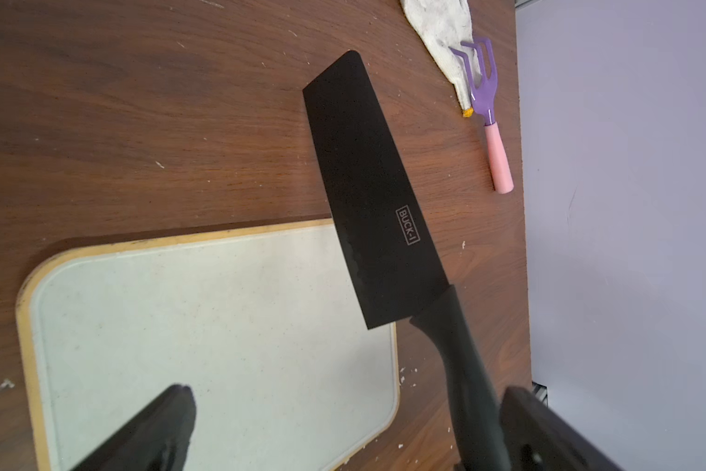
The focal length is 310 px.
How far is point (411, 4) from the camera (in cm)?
34.7
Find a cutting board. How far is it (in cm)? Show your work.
Position in the image: (229, 313)
Edges: (25, 378), (394, 336)
Apparent size = sqrt((394 - 25)^2 + (378 - 336)^2) = 371 px
Real size: about 26.2 cm
Distance from the camera = focal length * real size / apparent size = 310 * 26.2 / 371 = 21.9 cm
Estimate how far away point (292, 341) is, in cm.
24.0
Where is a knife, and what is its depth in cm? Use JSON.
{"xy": [399, 280], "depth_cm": 19.5}
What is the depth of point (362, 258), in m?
0.21
